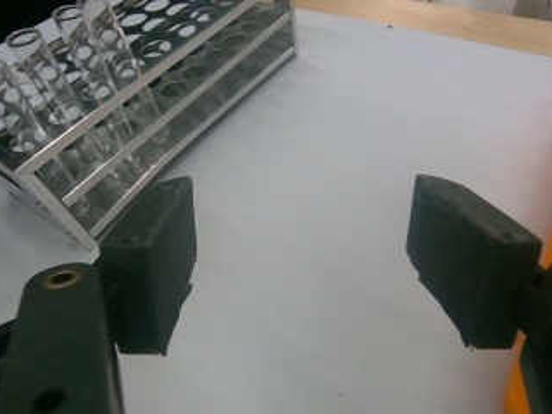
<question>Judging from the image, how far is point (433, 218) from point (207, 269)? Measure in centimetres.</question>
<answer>14.9</answer>
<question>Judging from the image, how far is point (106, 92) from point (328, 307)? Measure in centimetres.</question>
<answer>16.8</answer>
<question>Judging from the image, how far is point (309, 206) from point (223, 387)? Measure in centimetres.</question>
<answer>11.3</answer>
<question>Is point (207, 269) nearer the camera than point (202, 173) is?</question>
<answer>Yes.</answer>
